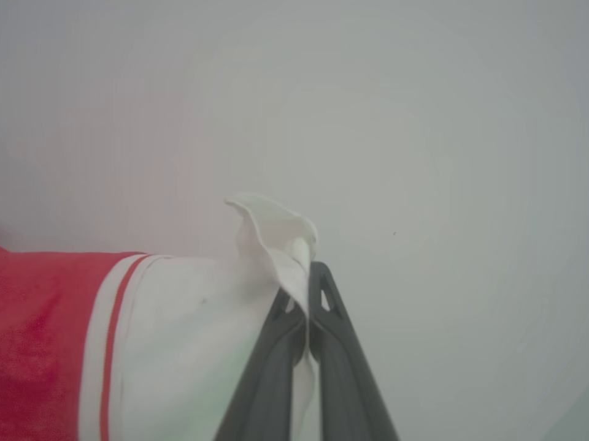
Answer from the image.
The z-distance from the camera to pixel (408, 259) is 32.2 cm.
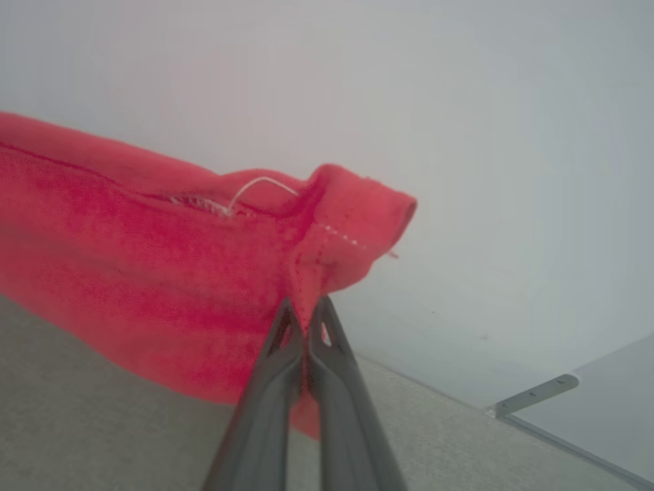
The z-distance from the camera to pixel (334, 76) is 24.2 cm.
